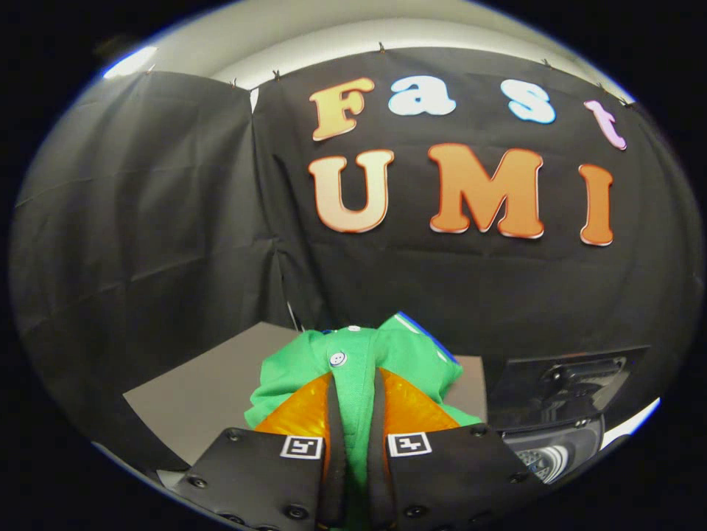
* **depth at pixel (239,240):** 91.9 centimeters
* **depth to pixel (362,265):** 94.3 centimeters
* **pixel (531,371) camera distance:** 69.5 centimeters
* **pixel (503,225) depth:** 67.2 centimeters
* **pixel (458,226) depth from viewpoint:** 74.1 centimeters
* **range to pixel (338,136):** 83.8 centimeters
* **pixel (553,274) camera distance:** 62.4 centimeters
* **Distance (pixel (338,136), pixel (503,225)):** 72.4 centimeters
